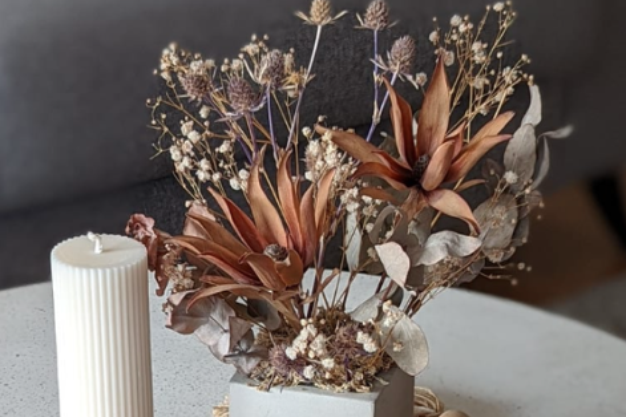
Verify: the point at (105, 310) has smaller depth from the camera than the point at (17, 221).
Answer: Yes.
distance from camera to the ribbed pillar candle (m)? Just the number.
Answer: 1.36
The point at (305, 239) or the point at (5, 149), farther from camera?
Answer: point at (5, 149)
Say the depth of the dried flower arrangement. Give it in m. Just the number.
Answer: 1.33
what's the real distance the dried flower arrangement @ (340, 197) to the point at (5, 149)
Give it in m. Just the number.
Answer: 0.81
